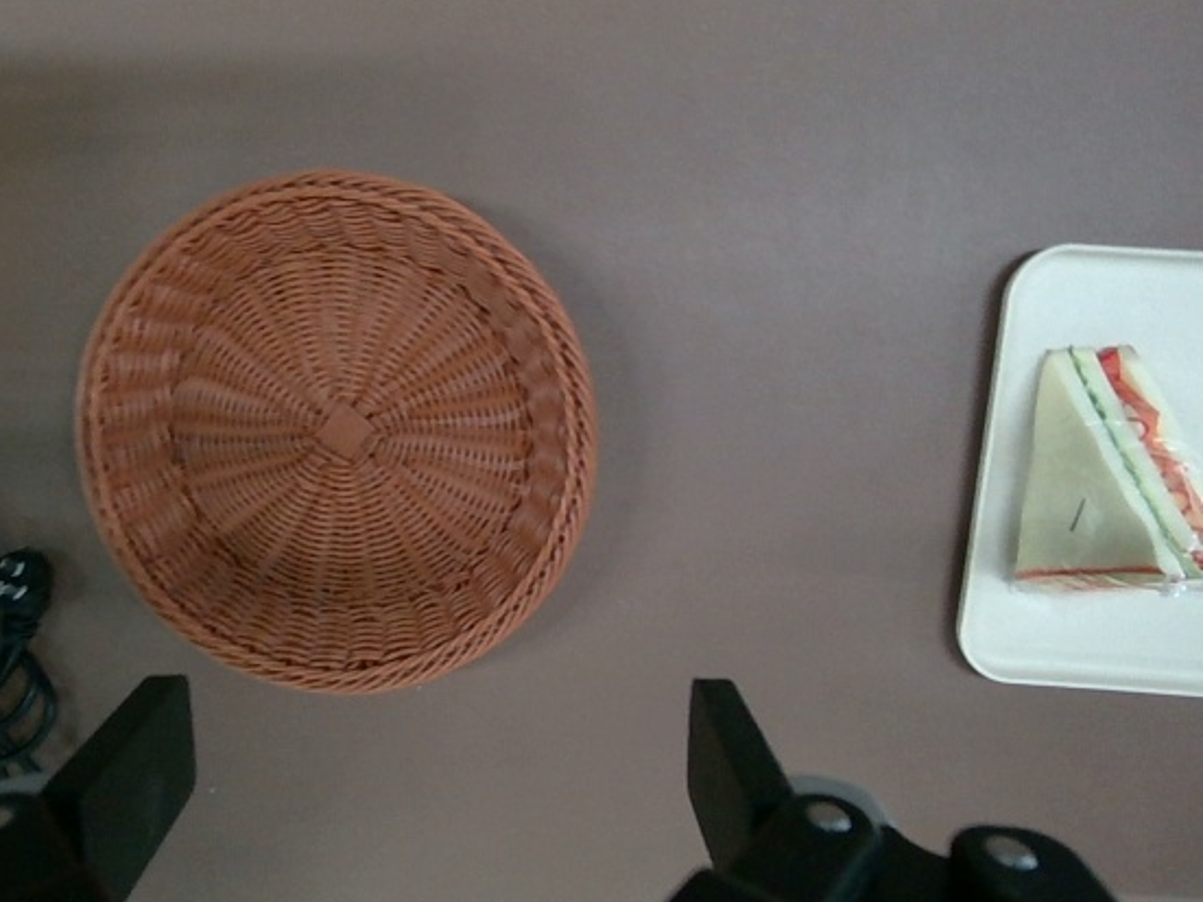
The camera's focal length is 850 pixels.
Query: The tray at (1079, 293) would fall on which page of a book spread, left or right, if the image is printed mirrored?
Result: left
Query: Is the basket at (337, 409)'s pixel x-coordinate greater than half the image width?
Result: no
